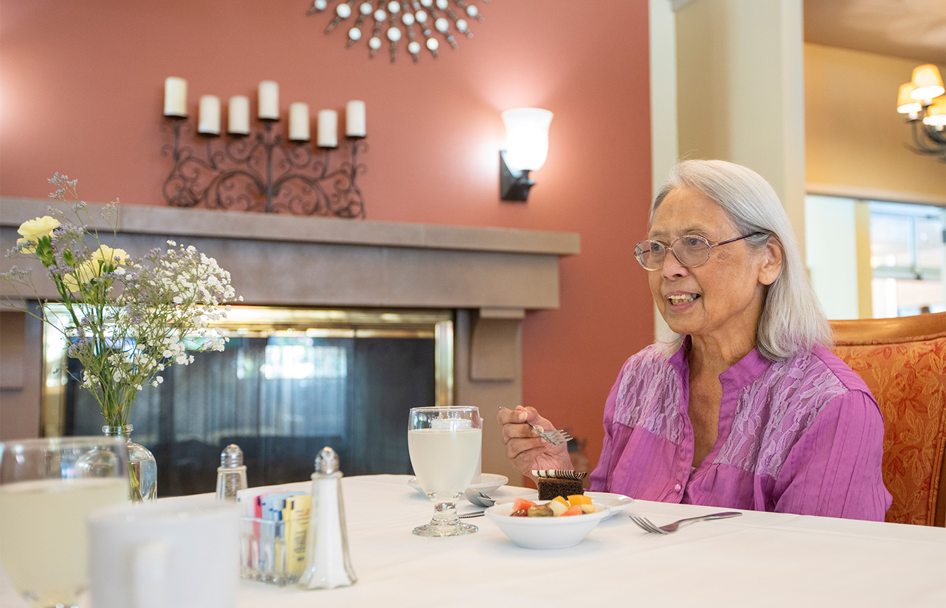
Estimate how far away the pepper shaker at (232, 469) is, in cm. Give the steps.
Opposite edges: (233, 444), (231, 500)
Real size ≈ 5.0 cm
Size in the image = √((233 - 231)² + (500 - 444)²) = 56 px
Focal length ≈ 760 px
Depth = focal length × real size / size in the image = 760 × 5.0 / 56 = 67.9 cm
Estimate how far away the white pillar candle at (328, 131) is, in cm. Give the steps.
Opposite edges: (327, 109), (327, 147)
Real size ≈ 13.4 cm
Size in the image = 147 - 109 = 38 px
Depth = focal length × real size / size in the image = 760 × 13.4 / 38 = 268.0 cm
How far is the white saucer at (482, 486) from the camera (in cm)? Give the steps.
Opposite edges: (407, 482), (506, 483)
Real size ≈ 14.0 cm
Size in the image = √((506 - 407)² + (483 - 482)²) = 99 px
Depth = focal length × real size / size in the image = 760 × 14.0 / 99 = 107.5 cm
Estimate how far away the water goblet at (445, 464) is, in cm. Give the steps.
Opposite edges: (444, 406), (444, 536)
Real size ≈ 13.5 cm
Size in the image = 536 - 406 = 130 px
Depth = focal length × real size / size in the image = 760 × 13.5 / 130 = 78.9 cm
